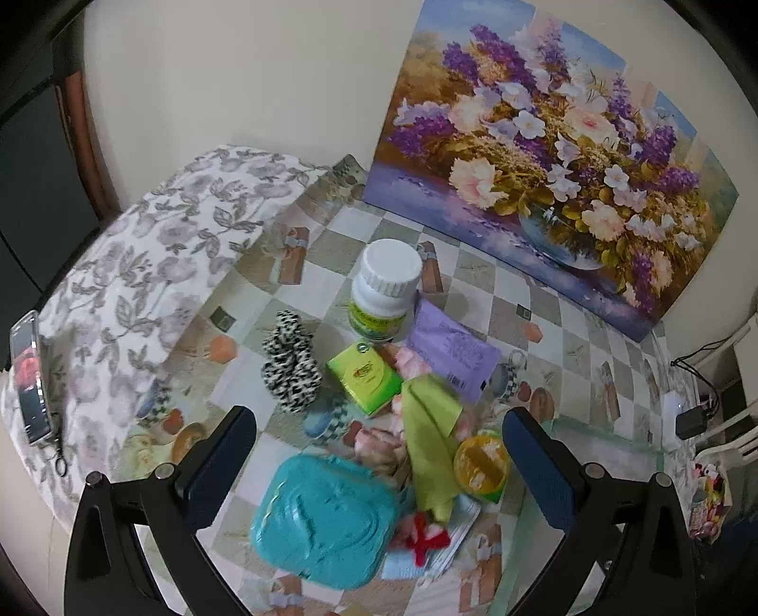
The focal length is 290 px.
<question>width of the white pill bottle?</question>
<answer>2.2 inches</answer>
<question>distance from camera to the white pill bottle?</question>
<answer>8.9 inches</answer>
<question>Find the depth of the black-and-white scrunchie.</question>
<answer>10.0 inches</answer>
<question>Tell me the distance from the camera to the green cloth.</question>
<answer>8.9 inches</answer>
